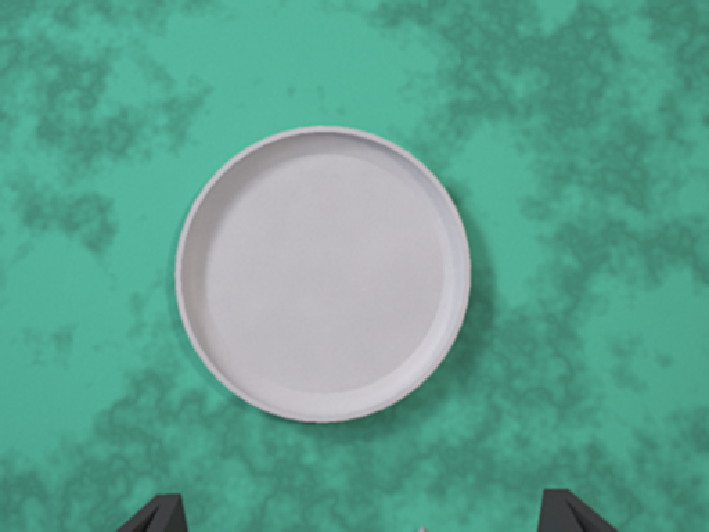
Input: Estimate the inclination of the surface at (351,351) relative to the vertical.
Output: 90 deg
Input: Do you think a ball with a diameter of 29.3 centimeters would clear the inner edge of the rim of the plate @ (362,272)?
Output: no
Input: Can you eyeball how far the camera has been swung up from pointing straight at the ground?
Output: 6 deg
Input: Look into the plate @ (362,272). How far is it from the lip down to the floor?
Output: 0.8 centimeters
